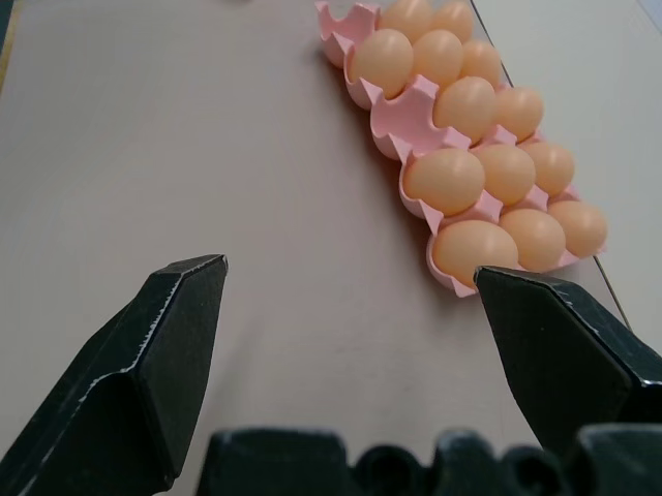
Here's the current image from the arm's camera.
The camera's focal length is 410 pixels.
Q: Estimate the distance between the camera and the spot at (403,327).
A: Depth: 219mm.
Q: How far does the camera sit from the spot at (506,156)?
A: 245mm or so.
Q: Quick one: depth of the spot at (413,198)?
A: It's about 235mm away.
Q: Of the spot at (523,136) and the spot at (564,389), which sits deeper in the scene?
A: The spot at (523,136) sits farther back.
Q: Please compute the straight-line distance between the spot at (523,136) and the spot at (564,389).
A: Best guess: 261mm.
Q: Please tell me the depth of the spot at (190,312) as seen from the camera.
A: I'd say 76mm.
